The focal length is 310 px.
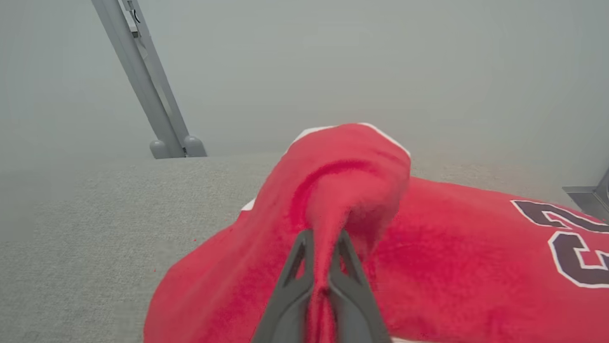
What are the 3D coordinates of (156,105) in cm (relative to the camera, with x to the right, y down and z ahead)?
(-30.6, -13.4, 68.1)

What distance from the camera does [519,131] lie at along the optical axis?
0.60m

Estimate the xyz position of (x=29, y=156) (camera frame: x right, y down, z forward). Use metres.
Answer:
(-0.678, -0.037, 0.791)

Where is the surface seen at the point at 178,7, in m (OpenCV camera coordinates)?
(-0.216, -0.280, 0.580)

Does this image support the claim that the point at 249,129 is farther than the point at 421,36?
Yes

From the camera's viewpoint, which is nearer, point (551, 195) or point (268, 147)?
point (551, 195)

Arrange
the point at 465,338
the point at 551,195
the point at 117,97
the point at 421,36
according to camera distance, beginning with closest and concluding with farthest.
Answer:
1. the point at 465,338
2. the point at 551,195
3. the point at 421,36
4. the point at 117,97

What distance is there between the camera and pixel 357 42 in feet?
1.85

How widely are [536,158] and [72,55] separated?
0.94 m

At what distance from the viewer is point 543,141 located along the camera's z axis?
599 millimetres

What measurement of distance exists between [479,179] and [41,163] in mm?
966

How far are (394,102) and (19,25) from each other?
0.72m

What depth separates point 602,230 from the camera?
212 millimetres

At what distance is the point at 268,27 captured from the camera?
57.5 cm

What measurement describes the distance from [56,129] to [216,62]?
0.43 meters

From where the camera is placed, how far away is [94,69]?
0.65 m

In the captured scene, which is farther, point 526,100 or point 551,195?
point 526,100

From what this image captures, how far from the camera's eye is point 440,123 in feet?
2.02

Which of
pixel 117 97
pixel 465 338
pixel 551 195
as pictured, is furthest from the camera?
pixel 117 97

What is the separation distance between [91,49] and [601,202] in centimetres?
109.9

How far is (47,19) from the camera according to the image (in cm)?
60.6

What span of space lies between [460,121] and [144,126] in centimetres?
65.3

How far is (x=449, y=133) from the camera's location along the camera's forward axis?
0.62 m
